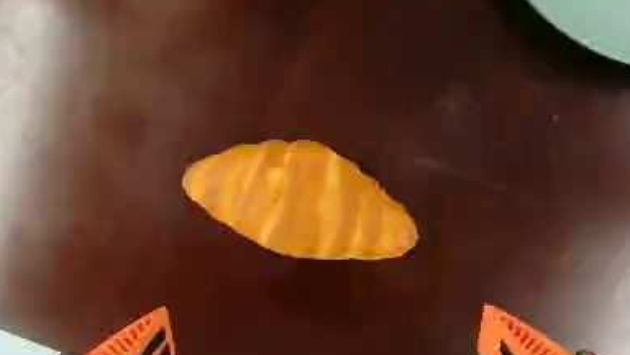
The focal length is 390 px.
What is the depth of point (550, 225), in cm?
26.1
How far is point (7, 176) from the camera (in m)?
0.264
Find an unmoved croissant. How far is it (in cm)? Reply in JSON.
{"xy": [297, 196], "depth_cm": 21.6}
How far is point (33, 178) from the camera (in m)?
0.264
